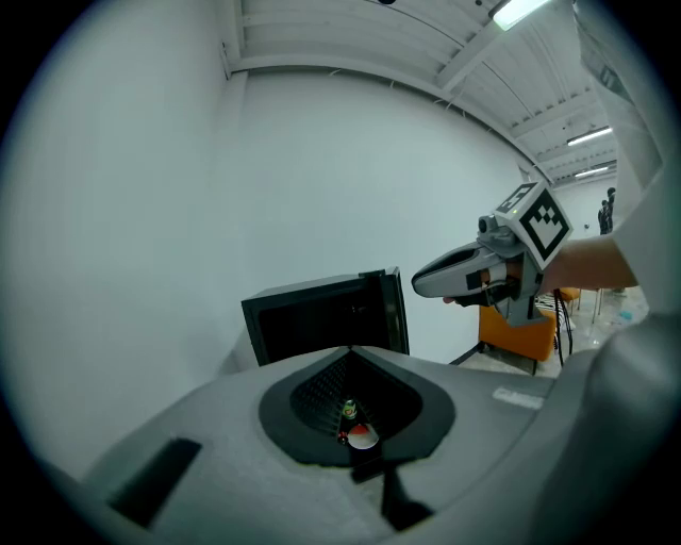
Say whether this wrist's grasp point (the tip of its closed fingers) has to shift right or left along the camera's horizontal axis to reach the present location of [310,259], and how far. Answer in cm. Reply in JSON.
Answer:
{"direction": "left", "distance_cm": 17.1}

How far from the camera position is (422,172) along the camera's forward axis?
100.6 cm

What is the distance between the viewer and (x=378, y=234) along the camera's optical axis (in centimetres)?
90.2

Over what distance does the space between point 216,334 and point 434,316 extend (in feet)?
4.28

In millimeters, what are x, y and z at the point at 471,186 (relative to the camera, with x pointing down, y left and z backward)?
(-808, -1230, -1177)

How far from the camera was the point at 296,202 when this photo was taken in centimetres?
77.8

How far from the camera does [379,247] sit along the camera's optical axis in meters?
0.91

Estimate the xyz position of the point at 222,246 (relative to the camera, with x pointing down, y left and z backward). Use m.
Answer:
(-0.123, 0.584, -0.675)

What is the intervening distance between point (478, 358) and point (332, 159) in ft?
6.61

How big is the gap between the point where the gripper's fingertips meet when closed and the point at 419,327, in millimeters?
1057

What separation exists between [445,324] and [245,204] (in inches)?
58.94

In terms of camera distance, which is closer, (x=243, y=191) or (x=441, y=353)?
(x=243, y=191)

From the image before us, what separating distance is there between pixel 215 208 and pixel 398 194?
3.468 ft

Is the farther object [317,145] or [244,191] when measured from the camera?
[317,145]

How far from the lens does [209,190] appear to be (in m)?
0.64

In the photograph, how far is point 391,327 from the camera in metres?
0.42

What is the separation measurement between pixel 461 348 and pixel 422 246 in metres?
0.99

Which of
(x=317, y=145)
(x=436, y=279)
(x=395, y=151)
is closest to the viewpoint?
(x=436, y=279)

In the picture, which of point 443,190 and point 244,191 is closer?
point 244,191

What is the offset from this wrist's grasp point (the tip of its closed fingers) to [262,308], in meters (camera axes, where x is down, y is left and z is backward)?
(0.036, 0.204, -0.255)

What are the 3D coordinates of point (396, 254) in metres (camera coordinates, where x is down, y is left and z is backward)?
(-0.101, -0.324, -0.935)

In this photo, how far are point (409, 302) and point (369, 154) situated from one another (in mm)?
980

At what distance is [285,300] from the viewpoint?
0.38 m

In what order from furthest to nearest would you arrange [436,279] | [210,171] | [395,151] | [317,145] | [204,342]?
[395,151] → [317,145] → [210,171] → [204,342] → [436,279]

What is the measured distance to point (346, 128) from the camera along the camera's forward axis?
2.791 ft

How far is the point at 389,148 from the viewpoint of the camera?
3.065 feet

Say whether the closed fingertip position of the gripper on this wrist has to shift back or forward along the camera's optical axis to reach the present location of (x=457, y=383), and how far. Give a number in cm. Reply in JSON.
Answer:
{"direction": "back", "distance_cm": 5.9}
